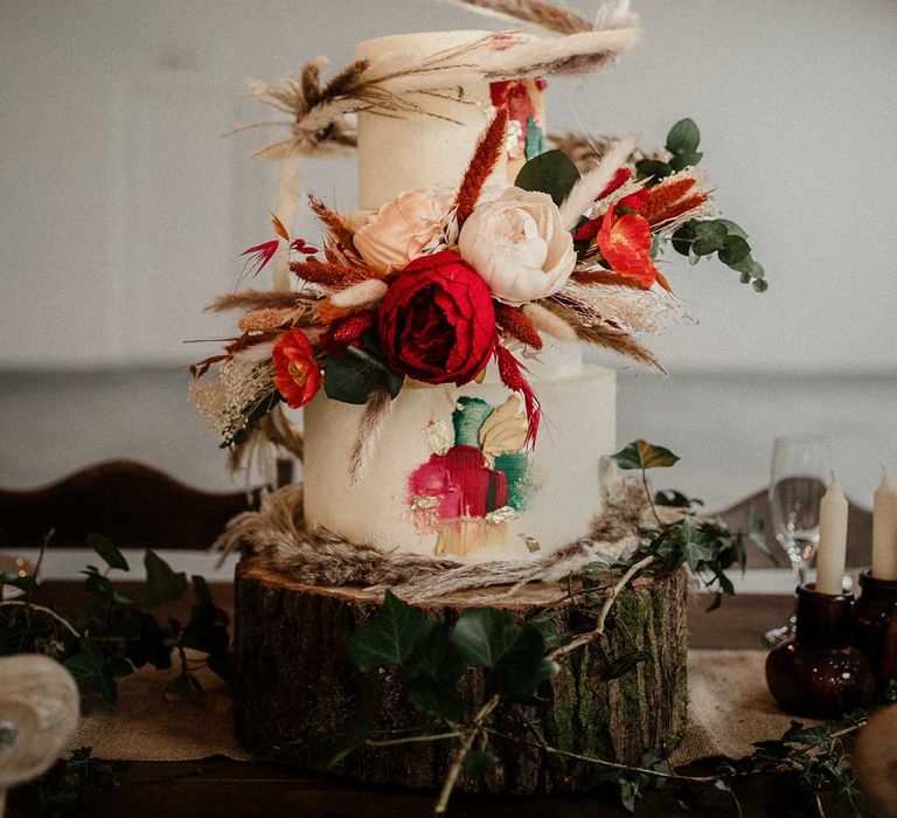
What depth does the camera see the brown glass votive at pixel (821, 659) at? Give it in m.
1.354 meters

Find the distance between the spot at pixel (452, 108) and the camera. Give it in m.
1.307 meters

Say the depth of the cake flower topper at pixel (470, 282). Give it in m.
1.182 meters

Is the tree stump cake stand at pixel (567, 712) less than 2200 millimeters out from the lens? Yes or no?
Yes

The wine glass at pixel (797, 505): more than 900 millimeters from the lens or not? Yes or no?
Yes

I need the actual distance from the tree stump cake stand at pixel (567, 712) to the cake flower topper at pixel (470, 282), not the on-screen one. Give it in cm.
33.8 centimeters

